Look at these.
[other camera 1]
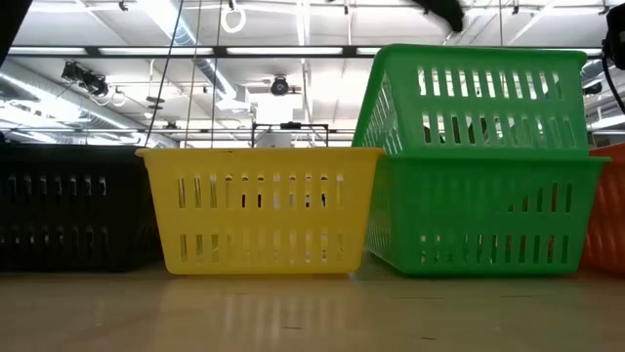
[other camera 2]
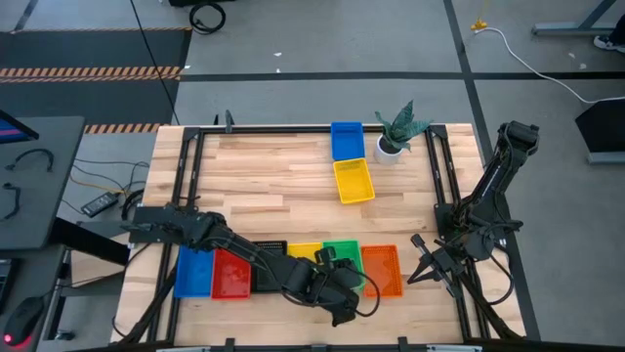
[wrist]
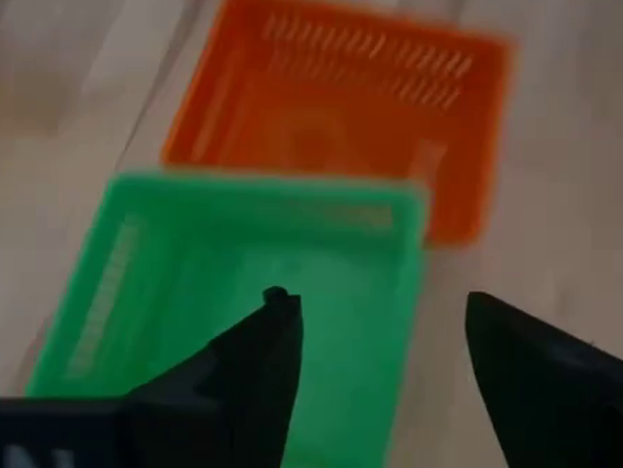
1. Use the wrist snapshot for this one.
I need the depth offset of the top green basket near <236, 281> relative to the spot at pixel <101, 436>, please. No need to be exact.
Roughly 213 mm
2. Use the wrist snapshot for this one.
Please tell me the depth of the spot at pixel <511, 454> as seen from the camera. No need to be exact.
Roughly 81 mm
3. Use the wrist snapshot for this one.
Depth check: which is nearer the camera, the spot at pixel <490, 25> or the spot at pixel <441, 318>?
The spot at pixel <441, 318>
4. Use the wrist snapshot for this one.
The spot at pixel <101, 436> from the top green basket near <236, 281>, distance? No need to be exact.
Roughly 215 mm
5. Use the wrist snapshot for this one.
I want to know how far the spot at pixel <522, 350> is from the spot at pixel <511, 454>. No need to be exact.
Roughly 22 mm
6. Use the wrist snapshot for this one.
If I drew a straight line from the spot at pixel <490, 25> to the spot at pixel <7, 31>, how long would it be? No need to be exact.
Roughly 320 mm
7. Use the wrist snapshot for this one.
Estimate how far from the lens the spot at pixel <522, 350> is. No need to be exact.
Roughly 76 mm
